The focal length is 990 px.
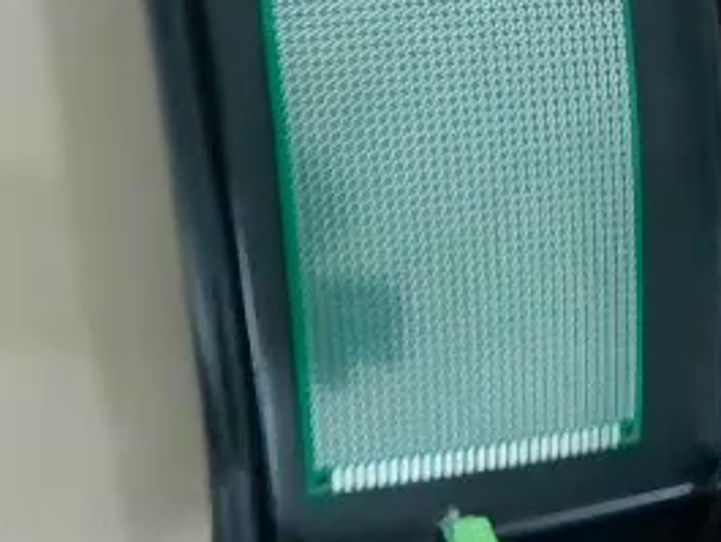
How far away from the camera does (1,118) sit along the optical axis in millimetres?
186

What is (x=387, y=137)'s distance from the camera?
20.2cm

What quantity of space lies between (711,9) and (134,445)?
0.16 m

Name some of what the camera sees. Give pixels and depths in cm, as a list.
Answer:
- pale green board [461, 200]: 20.7 cm

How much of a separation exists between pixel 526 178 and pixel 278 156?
0.177ft

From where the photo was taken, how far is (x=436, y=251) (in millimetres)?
209

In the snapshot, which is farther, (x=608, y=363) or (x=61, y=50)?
(x=608, y=363)

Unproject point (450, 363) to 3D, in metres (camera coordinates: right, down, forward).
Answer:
(0.020, 0.020, 0.215)

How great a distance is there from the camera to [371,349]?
0.690 feet

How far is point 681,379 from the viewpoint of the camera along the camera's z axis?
22.7 cm

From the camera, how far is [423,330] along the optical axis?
21.2 centimetres

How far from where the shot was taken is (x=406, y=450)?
0.22 meters

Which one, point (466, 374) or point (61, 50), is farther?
point (466, 374)

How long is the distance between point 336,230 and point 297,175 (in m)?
0.01

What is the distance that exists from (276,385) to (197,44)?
75mm

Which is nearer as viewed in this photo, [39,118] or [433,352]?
[39,118]

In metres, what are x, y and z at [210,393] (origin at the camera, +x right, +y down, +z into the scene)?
(-0.027, 0.022, 0.174)

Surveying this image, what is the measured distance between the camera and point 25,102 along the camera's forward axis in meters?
0.19
